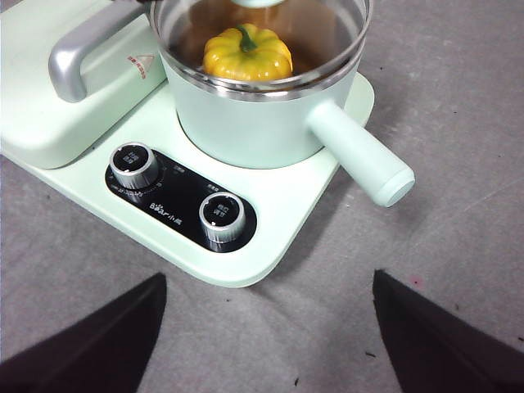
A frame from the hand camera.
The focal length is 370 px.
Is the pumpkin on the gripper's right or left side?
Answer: left
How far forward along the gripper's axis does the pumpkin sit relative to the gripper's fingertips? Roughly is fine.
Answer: 230 millimetres
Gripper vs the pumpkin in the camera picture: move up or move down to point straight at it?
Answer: up
